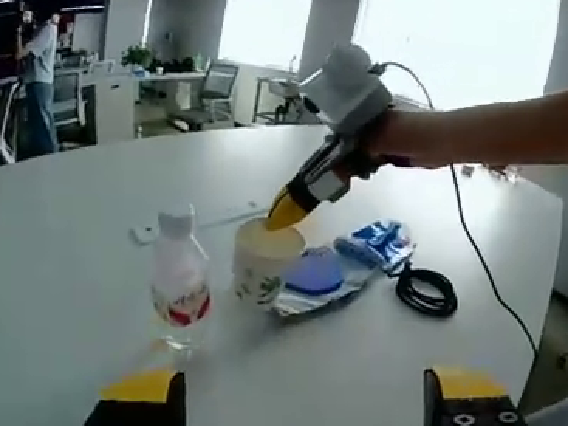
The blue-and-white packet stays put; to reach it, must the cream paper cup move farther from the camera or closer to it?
Farther.
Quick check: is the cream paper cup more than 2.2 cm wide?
Yes.
